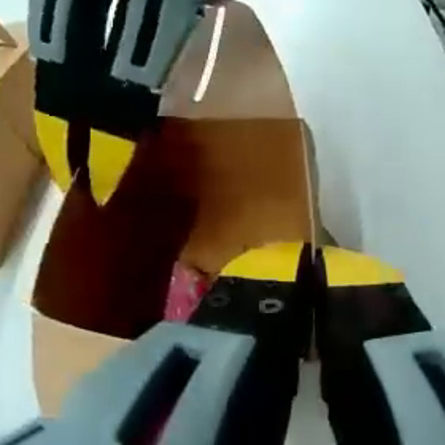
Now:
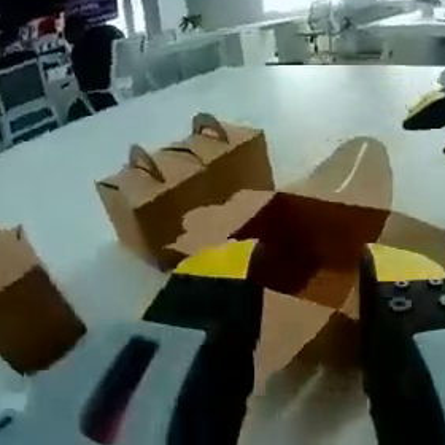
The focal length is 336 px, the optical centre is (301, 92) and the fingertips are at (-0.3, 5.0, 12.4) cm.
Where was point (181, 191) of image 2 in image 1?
out of view
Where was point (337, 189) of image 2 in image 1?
[197, 96]
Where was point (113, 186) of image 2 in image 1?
out of view
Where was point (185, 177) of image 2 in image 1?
out of view
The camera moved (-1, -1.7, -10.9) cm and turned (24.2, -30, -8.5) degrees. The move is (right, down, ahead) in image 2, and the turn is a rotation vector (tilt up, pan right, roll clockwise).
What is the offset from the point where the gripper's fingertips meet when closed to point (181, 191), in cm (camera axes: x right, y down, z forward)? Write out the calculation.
Same point in image 1: out of view, so can't triangulate
Estimated depth ~ 31.3 cm
Right of the camera ~ -12.1 cm
Down from the camera ~ 9.9 cm
From the fingertips = (right, down, depth) - fingertips = (-12.1, 9.9, 31.3) - (-0.3, 5.0, 12.4) = (-11.8, 4.9, 18.9) cm
Would the fingertips close on that exact spot? no
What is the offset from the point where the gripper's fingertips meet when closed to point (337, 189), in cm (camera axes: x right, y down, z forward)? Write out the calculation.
Same point in image 1: (197, 96)
Lens distortion: too large to triangulate
Estimated depth ~ 25.8 cm
Right of the camera ~ 2.9 cm
Down from the camera ~ 7.7 cm
From the fingertips = (right, down, depth) - fingertips = (2.9, 7.7, 25.8) - (-0.3, 5.0, 12.4) = (3.2, 2.7, 13.4) cm
Would the fingertips close on that exact spot? no
